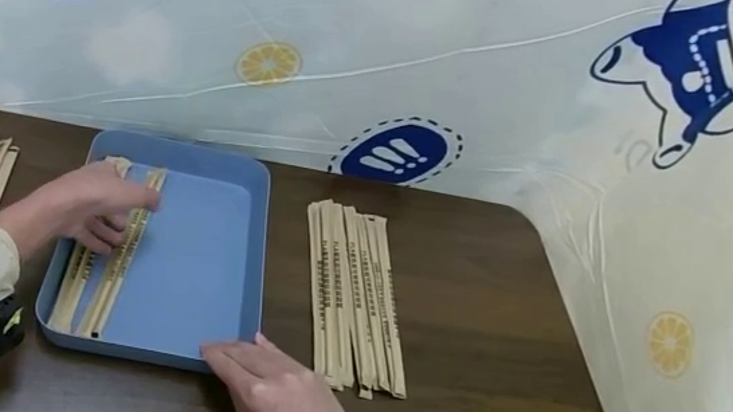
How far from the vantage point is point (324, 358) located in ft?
1.869

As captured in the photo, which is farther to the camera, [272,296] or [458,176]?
[458,176]

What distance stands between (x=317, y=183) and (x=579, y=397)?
0.361 m

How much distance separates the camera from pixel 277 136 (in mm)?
710

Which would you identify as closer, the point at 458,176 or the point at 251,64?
the point at 251,64

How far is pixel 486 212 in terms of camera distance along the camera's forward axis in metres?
0.836

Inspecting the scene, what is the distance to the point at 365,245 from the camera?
0.688 metres

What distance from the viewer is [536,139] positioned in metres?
0.770

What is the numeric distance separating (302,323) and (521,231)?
34.9cm

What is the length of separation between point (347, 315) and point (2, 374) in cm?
31.9

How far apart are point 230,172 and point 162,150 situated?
0.259 feet

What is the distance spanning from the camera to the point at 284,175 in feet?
2.491

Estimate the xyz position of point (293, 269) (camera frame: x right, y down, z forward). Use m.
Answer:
(-0.072, 0.070, 0.637)

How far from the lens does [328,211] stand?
0.700 m

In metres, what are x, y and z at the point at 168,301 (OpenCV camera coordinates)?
(-0.173, 0.095, 0.540)

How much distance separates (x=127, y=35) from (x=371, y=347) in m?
0.396

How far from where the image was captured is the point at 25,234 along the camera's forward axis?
1.240 ft

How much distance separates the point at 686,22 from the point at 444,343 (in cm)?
37.8

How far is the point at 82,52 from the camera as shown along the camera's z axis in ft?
1.907

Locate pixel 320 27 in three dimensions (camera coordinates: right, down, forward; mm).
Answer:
(-42, -177, 589)
